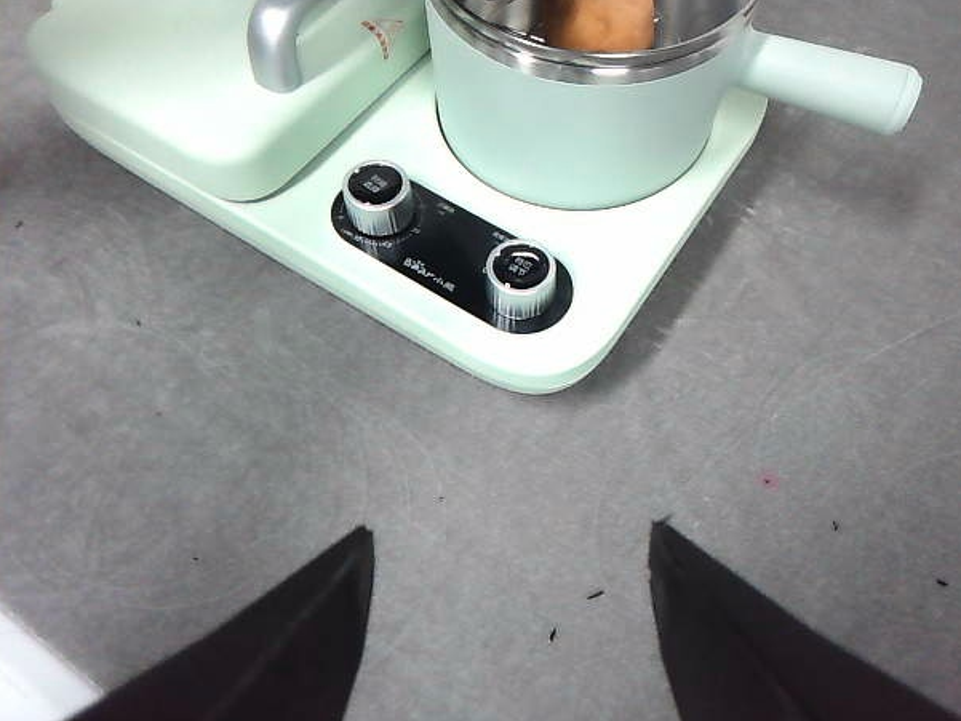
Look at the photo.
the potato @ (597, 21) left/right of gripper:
right
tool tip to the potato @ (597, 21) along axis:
26.0 centimeters
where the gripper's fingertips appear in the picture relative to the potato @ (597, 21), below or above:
below
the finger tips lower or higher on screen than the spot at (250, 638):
higher
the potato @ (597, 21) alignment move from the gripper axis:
right by 3.9 centimeters and up by 10.3 centimeters
